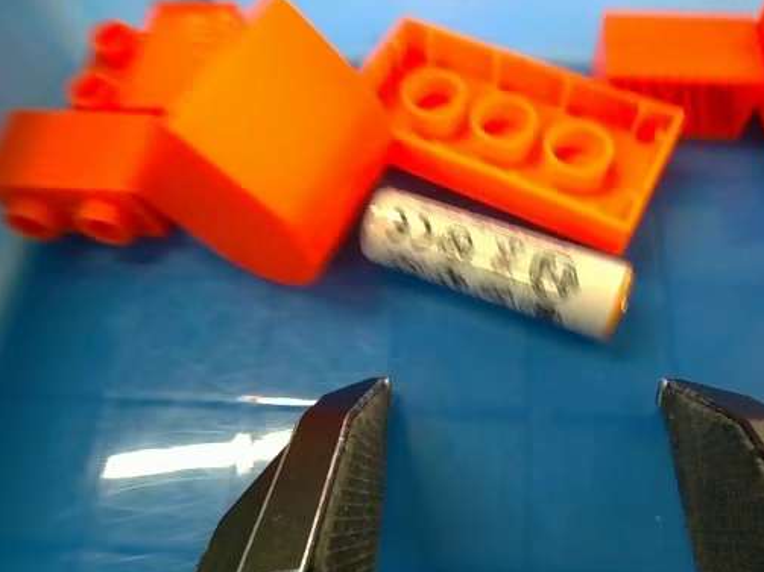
Input: Looking at the picture, what's the actual width of the battery? (in m)
Output: 0.015 m
Input: Figure out the length of the battery.
1: 0.051 m 2: 0.184 m 3: 0.078 m 4: 0.120 m
Output: 1
